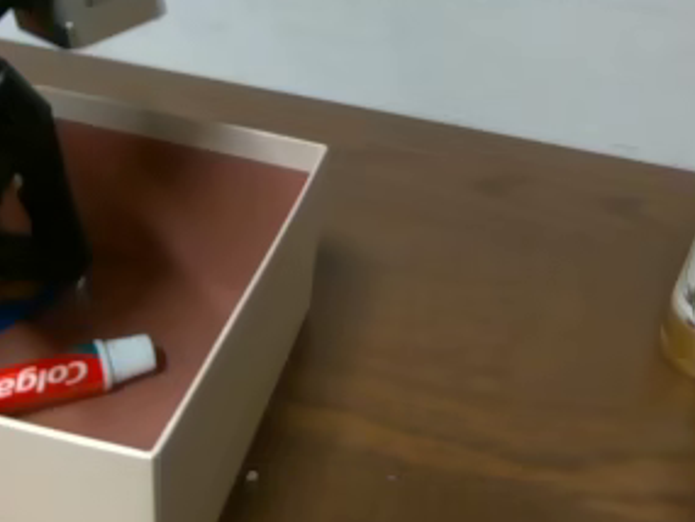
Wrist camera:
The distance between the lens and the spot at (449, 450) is 33.2 cm.
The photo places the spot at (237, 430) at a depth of 28.7 cm.
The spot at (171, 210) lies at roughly 37.8 cm from the camera.
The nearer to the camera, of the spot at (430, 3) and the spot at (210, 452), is the spot at (210, 452).
